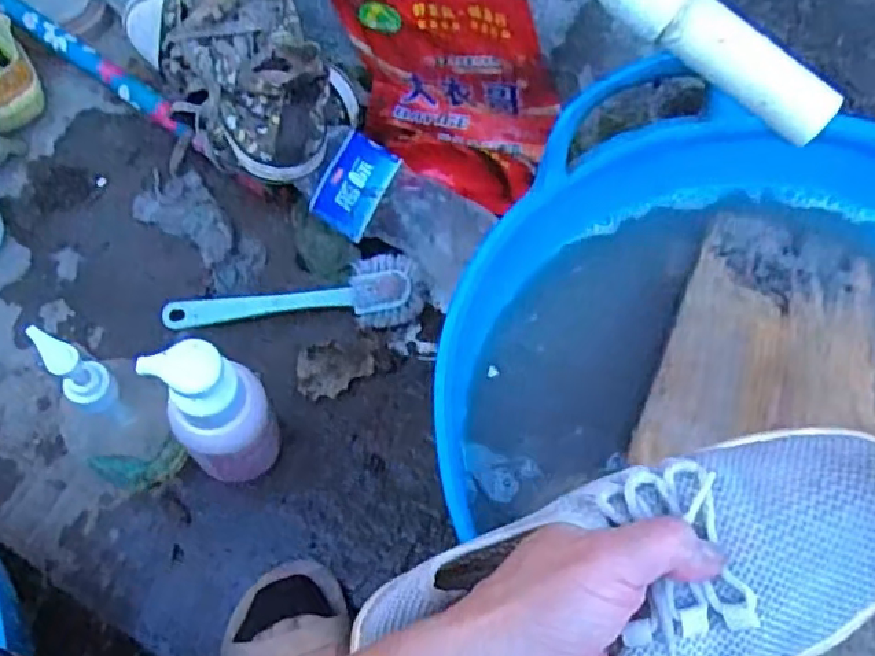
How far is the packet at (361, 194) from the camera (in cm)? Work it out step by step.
Edge pixels: (376, 143), (330, 228)
Actual size across the view ≈ 7.8 cm
Size in the image = √((376 − 330)² + (228 − 143)²) = 97 px
Focal length ≈ 770 px
Distance = focal length × actual size / size in the image = 770 × 7.8 / 97 = 61.9 cm
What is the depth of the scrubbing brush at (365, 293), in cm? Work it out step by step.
Edge pixels: (163, 306), (424, 301)
Actual size across the view ≈ 21.4 cm
Size in the image = √((424 − 163)² + (306 − 301)²) = 261 px
Distance = focal length × actual size / size in the image = 770 × 21.4 / 261 = 63.1 cm
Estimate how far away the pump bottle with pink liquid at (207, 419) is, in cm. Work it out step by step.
Edge pixels: (178, 342), (259, 476)
Actual size across the view ≈ 10.9 cm
Size in the image = √((259 − 178)² + (476 − 342)²) = 157 px
Distance = focal length × actual size / size in the image = 770 × 10.9 / 157 = 53.5 cm
